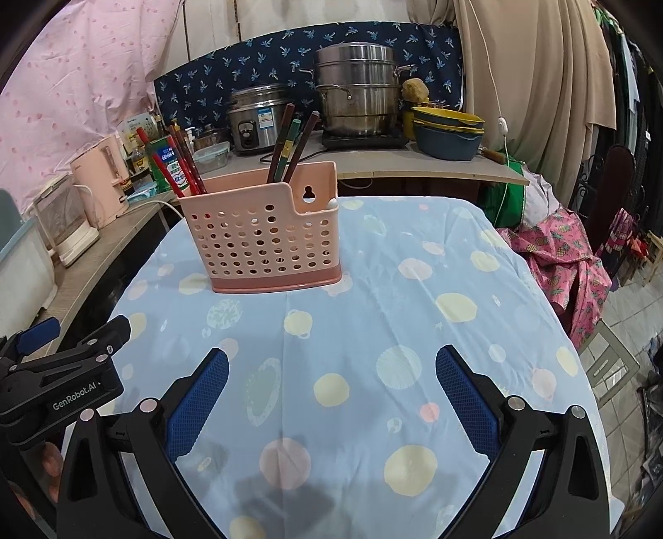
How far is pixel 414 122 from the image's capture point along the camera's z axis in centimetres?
65.6

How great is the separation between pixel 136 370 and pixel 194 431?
26.7cm

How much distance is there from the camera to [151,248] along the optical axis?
0.63 meters

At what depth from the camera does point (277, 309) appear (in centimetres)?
30.8

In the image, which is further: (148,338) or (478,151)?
(478,151)

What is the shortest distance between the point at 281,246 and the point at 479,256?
11.74 inches

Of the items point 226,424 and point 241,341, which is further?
point 241,341

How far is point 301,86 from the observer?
880mm

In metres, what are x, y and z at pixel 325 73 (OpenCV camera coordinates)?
(-0.024, -0.632, 0.604)

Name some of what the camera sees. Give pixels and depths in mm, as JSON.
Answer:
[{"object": "basket", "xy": [265, 240], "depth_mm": 285}]

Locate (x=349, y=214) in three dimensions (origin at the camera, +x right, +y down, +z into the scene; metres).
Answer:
(0.031, -0.121, 0.471)

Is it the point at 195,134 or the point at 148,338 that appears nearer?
the point at 148,338

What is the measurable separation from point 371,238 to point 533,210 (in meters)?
0.70

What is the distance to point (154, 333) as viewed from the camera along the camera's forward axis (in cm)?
28.3

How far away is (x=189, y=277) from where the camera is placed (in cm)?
36.0

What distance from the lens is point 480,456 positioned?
0.16m

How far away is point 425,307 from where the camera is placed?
293mm

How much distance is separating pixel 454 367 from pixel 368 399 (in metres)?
0.15
